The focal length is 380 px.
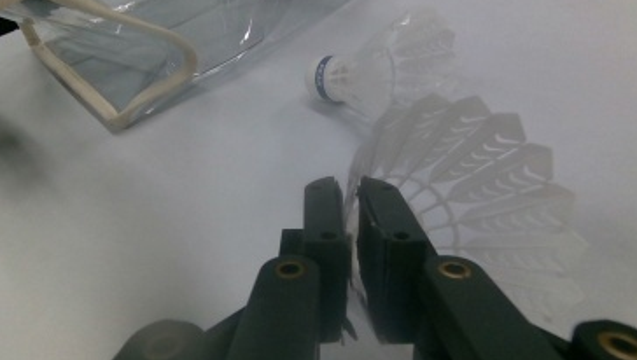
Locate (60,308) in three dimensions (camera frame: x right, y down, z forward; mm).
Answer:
(-111, 56, 161)

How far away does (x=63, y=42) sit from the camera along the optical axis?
1.120ft

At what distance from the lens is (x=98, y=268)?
0.172m

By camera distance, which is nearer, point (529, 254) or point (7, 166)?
point (529, 254)

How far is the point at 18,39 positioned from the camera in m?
0.374

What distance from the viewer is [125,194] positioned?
0.202 m

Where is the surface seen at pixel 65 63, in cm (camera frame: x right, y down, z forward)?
(-20.3, -9.4, 30.2)

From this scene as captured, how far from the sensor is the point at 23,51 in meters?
0.351

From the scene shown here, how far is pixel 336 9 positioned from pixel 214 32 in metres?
0.102

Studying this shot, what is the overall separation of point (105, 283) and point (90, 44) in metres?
0.259

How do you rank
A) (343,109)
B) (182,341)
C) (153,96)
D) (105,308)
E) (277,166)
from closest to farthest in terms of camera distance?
(182,341) < (105,308) < (277,166) < (343,109) < (153,96)

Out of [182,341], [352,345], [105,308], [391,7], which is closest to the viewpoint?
[182,341]

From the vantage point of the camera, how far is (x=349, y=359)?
0.129 m

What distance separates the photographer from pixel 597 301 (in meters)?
0.122

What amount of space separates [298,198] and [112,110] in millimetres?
150

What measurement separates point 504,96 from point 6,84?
378 millimetres

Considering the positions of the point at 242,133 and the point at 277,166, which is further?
the point at 242,133

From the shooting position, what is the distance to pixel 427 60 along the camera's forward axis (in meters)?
0.202

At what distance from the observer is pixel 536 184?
0.147 meters

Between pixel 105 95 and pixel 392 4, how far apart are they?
0.224m

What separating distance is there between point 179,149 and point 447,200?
0.151 meters

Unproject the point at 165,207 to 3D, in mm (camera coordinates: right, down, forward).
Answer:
(-77, 14, 191)

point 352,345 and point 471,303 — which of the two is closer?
point 471,303
